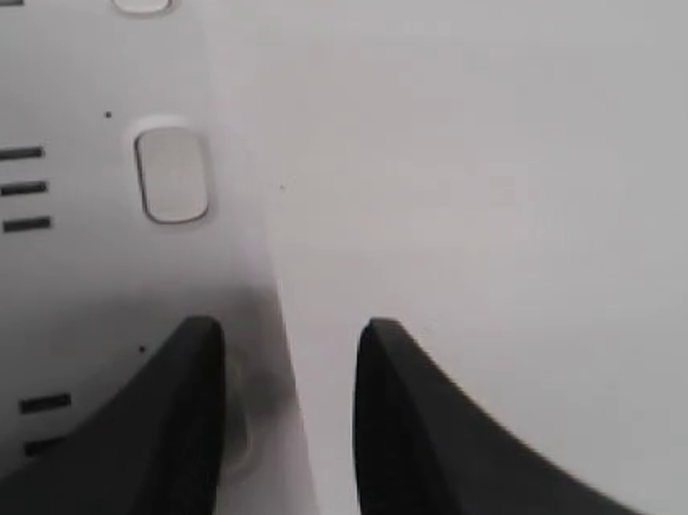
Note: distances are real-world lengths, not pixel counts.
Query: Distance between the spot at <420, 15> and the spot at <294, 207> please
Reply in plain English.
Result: 6.2 cm or so.
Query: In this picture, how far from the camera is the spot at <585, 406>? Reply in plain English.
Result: It's roughly 18.9 cm from the lens.
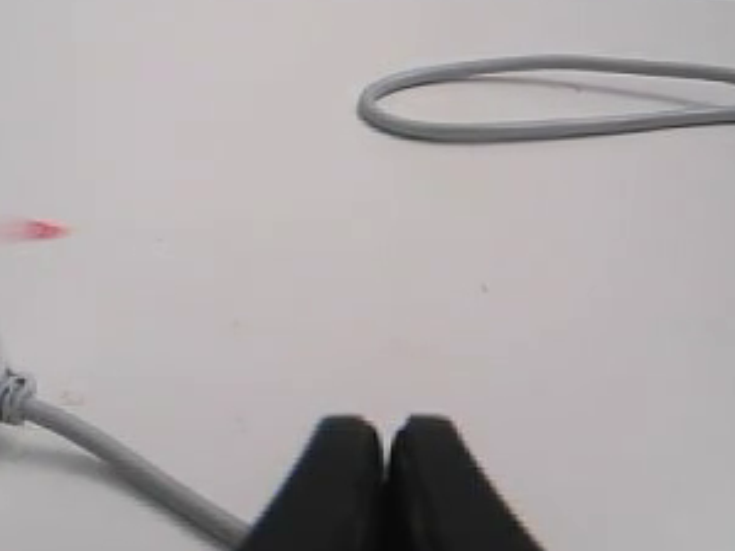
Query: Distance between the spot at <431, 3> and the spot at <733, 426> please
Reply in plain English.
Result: 33.6 cm or so.
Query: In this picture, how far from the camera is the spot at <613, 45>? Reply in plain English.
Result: It's roughly 61.7 cm from the lens.
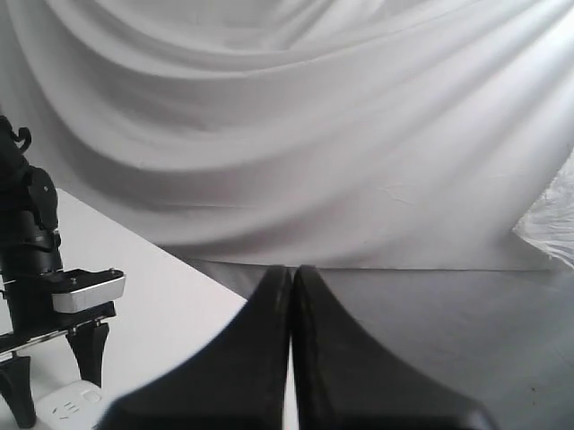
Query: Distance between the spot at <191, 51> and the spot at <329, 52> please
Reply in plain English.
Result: 41.0 cm or so.
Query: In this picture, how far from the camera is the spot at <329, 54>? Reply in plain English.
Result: It's roughly 114.9 cm from the lens.
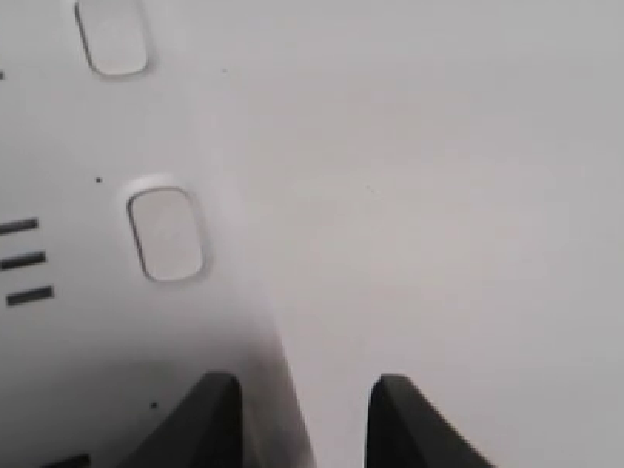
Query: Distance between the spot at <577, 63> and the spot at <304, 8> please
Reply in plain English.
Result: 8.0 cm or so.
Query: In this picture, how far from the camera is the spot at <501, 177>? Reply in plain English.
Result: It's roughly 20.1 cm from the lens.
